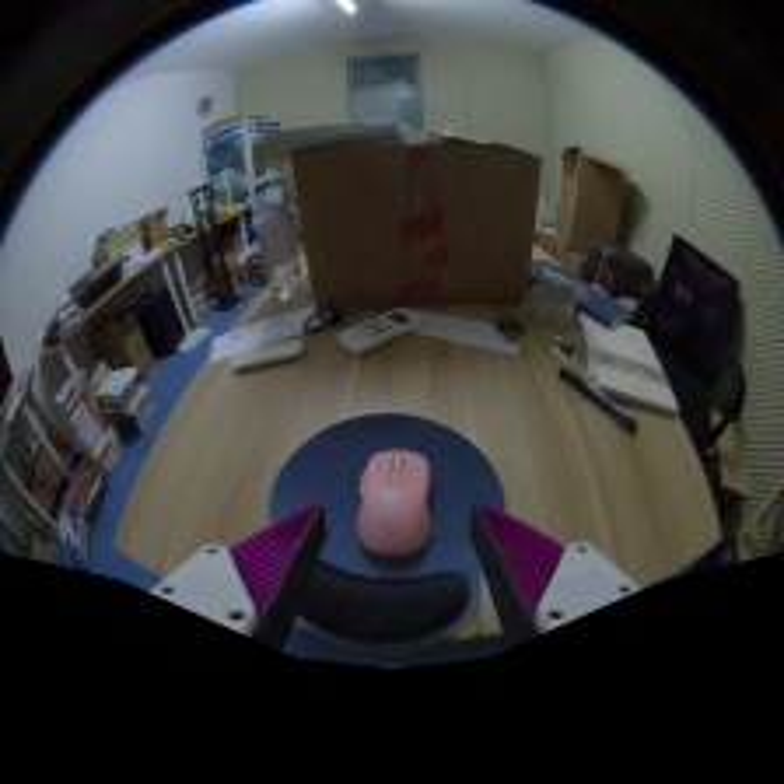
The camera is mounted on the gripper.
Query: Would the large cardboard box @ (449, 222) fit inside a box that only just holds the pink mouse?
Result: no
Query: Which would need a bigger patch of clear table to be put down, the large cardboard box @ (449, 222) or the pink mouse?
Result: the large cardboard box
